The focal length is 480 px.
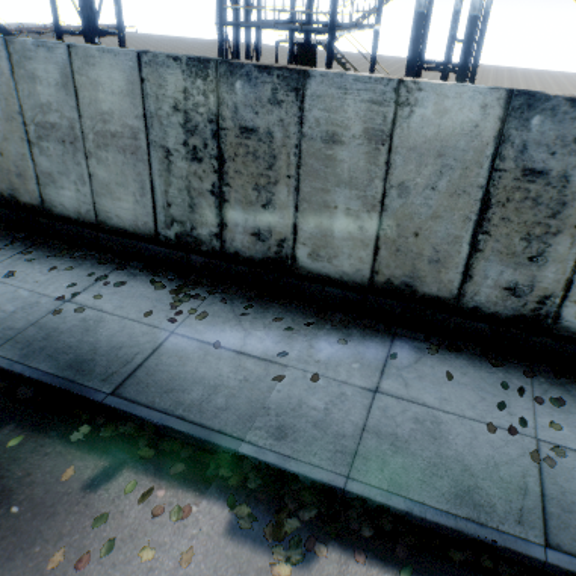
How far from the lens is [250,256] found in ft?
25.1

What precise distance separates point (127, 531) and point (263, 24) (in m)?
13.3

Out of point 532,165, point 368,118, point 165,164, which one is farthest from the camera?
point 165,164

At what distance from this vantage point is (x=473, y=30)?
927cm

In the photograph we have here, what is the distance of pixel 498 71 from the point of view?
37260 millimetres

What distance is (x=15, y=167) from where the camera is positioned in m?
8.61

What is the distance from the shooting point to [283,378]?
615cm

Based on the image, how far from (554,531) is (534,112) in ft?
14.1

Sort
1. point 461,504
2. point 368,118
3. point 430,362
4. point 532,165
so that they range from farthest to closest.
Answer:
point 430,362
point 368,118
point 532,165
point 461,504

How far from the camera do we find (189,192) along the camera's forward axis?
24.6ft

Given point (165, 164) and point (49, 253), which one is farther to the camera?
point (49, 253)

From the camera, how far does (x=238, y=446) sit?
17.3 ft

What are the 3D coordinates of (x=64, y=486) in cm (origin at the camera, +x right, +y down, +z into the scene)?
(-227, 200, 501)

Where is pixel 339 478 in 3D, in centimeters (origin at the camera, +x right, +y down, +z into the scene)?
(53, 193, 498)

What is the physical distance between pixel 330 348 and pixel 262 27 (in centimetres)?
1010

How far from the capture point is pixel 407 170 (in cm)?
611

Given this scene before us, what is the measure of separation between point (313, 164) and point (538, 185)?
2799mm

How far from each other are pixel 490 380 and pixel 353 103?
3981 mm

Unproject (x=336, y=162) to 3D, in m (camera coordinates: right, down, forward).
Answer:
(0.65, -1.69, 6.40)

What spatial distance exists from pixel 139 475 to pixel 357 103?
4959mm

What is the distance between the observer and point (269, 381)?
6144mm

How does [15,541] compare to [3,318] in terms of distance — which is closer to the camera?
[15,541]

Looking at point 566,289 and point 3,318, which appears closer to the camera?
point 566,289
